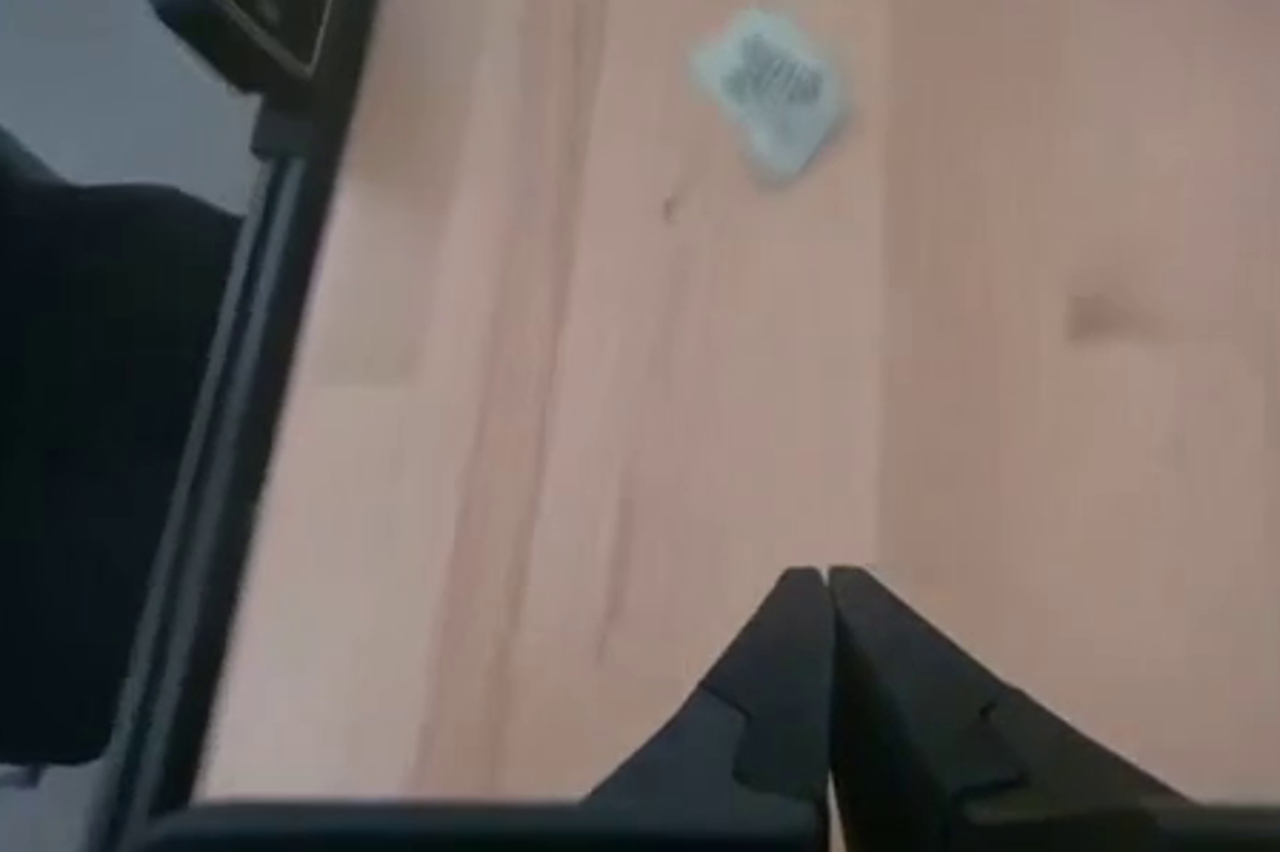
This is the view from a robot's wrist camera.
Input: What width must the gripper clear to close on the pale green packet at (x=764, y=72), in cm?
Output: 3.5 centimetres
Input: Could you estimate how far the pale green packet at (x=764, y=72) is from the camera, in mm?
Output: 291 millimetres
